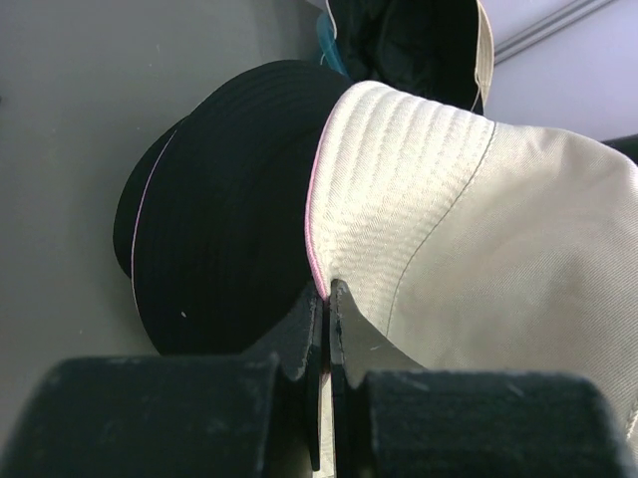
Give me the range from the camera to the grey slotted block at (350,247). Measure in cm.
not visible

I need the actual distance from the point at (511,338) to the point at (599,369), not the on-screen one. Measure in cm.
3.4 cm

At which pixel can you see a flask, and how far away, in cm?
not in view

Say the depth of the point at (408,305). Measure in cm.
19.5 cm

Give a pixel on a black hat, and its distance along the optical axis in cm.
(229,229), 18.8 cm

